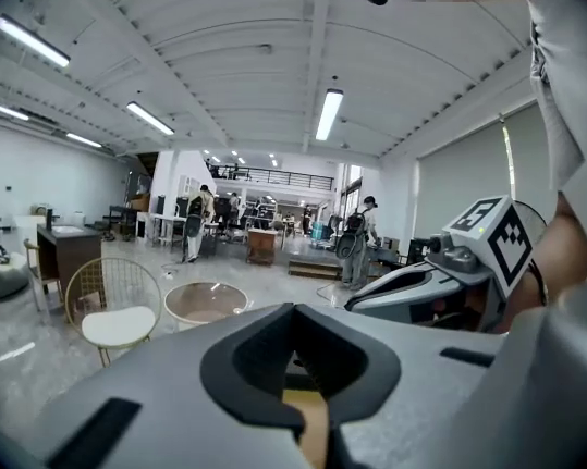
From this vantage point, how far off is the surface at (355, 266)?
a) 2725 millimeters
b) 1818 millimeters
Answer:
a)
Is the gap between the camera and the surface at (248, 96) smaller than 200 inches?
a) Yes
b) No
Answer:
a)
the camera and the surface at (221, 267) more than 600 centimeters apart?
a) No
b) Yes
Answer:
a)
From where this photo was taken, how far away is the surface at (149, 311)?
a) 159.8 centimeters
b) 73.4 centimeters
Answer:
b)
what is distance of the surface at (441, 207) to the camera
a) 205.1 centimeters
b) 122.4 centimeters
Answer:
a)
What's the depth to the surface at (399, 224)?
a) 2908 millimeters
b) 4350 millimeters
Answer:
a)
